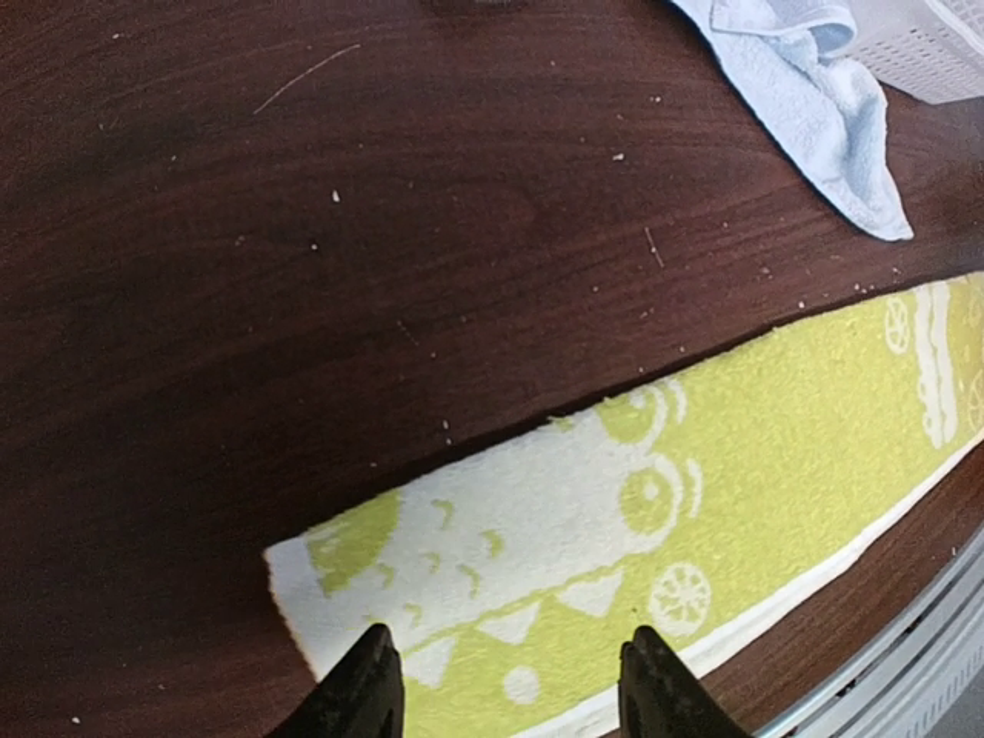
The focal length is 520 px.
A puck slides from the light-blue towel at (x=821, y=106) horizontally toward the right border of the image. Will it go over the image's central vertical line?
no
Would the yellow-green towel at (x=695, y=503) sit on the left once the photo is rotated through 180 degrees?
yes
To bring the light-blue towel at (x=821, y=106) to the middle of the view, should the viewport pan right or left?
right
